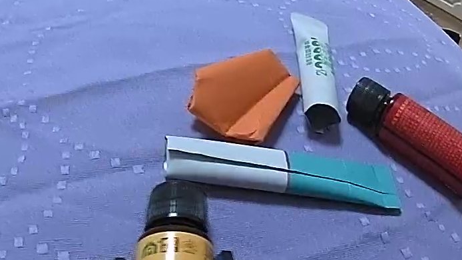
For someone facing the lens head-on, which arm, right or left, would have to reach across their body to touch the red bottle @ (393, 119)?
Right.
Scanning this image left to right, as in English, would you reach the white tube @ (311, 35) after or before the centre?
After.
If a scanner read the photo column by column starting from the left, which would it reach first: the red bottle @ (393, 119) or the white tube?
The white tube.
If you read the image row by row starting at the top edge, which of the white tube or the red bottle @ (393, 119) comes up first?
The white tube.
